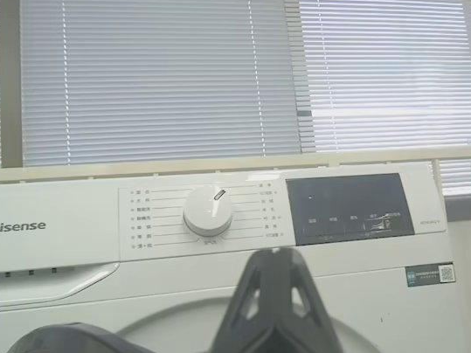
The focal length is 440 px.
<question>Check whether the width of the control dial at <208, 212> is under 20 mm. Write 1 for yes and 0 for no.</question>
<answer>0</answer>
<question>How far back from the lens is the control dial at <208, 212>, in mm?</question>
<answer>469 mm</answer>
